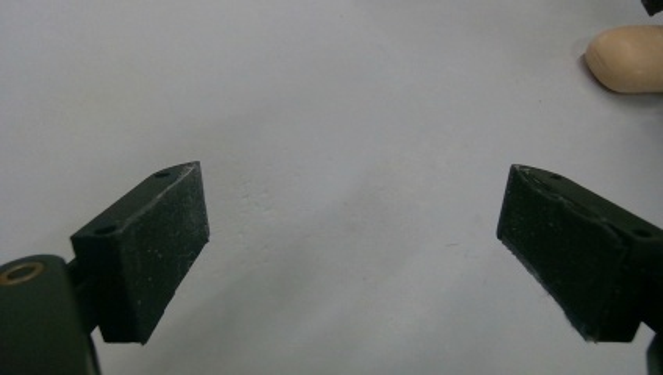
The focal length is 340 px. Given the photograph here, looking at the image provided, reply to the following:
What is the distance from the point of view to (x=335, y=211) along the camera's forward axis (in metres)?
0.16

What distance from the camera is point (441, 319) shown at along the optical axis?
0.478 feet

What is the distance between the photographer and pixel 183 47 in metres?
0.20

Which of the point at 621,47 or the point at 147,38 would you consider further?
the point at 621,47

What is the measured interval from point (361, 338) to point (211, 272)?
0.221 feet

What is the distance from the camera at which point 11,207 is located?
0.462 feet

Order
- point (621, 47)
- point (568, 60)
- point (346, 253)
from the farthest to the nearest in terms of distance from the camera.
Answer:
point (568, 60) → point (621, 47) → point (346, 253)

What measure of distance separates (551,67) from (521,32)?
0.04 m

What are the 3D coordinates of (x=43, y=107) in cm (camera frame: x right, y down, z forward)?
(-14.1, -4.0, 16.5)

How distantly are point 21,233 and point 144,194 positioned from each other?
0.10 m

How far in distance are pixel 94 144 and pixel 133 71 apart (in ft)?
0.16

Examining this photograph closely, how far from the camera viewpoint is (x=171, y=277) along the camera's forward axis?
3.25 inches

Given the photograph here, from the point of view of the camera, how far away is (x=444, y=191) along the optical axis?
0.579 ft

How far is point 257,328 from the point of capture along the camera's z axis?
0.13 meters

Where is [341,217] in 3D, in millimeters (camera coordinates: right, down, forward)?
(5, 14, 161)

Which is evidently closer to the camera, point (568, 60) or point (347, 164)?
point (347, 164)

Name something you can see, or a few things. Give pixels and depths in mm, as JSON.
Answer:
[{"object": "soap", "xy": [629, 55], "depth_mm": 220}]

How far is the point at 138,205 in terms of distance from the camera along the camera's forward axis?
0.244ft
